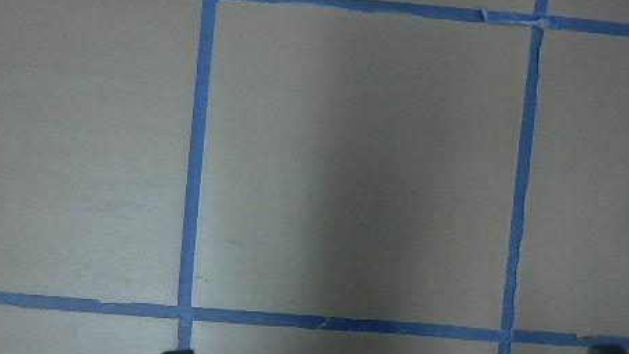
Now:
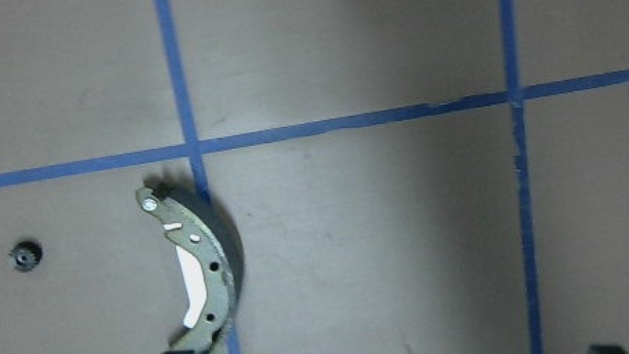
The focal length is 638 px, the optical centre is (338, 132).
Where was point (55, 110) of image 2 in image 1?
out of view
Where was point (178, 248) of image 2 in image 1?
out of view
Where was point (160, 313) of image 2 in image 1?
out of view
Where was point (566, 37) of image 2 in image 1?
[245, 269]
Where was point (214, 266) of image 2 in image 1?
out of view
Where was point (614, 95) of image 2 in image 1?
[283, 336]
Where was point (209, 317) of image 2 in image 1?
out of view
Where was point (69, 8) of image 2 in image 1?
out of view
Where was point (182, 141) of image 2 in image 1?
out of view
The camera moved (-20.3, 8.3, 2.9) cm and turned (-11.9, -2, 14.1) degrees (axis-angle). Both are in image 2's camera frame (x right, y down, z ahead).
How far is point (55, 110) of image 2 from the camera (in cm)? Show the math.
In image 1: out of view, so can't triangulate
Depth ≈ 46.2 cm
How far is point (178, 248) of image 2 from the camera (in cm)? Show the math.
In image 1: out of view, so can't triangulate
Depth ≈ 47.7 cm
